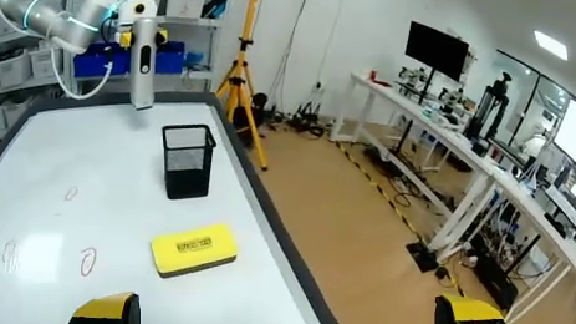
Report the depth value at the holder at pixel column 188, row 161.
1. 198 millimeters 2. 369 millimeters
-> 2
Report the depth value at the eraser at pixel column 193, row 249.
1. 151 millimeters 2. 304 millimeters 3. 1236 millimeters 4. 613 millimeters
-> 2
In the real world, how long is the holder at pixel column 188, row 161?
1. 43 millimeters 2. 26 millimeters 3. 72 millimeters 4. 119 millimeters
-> 4
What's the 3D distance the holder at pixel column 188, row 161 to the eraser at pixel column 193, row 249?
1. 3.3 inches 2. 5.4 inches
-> 2
